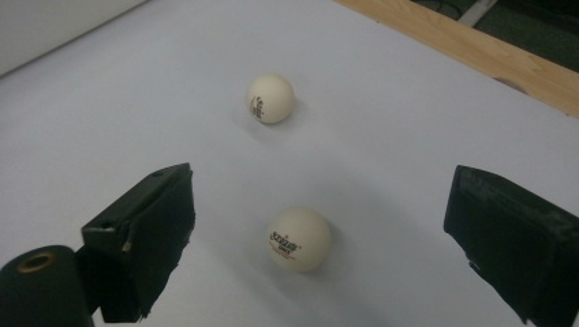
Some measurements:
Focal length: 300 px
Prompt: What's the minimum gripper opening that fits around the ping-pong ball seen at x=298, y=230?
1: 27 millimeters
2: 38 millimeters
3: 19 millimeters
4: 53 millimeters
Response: 2: 38 millimeters

